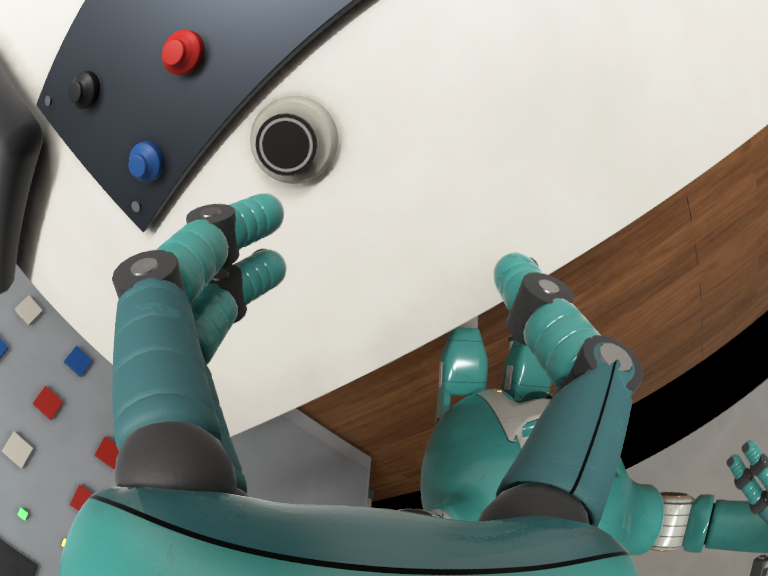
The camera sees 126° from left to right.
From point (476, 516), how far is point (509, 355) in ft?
1.834

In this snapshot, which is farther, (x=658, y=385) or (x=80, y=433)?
(x=658, y=385)

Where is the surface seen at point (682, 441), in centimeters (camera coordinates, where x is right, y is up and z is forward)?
(275.9, -141.9, 216.8)

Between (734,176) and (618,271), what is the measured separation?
2.631 ft

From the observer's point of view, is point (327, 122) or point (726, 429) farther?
point (726, 429)

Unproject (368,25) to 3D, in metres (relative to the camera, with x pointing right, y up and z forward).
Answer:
(-0.016, 0.263, 0.282)

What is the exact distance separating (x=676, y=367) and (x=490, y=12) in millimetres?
2366

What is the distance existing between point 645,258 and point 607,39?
1.361 m

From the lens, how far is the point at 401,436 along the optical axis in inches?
79.83

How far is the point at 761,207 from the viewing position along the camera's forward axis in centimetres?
100.8

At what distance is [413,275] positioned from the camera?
0.446m

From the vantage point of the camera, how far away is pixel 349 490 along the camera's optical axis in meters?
1.782

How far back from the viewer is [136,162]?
321mm

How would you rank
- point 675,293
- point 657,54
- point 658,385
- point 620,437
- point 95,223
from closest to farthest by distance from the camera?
point 620,437 → point 657,54 → point 95,223 → point 675,293 → point 658,385

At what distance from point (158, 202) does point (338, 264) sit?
25.7 cm

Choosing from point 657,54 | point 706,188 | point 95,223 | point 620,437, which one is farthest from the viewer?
point 706,188

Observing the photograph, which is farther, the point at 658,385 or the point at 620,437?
the point at 658,385

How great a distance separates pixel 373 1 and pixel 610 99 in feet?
0.915

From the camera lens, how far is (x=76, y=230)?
426 millimetres

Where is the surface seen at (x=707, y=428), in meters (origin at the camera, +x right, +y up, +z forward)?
(2.977, -1.293, 2.041)

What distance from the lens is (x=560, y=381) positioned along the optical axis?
86mm

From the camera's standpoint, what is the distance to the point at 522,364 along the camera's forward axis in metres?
0.818

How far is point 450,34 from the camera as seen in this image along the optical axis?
0.927 ft
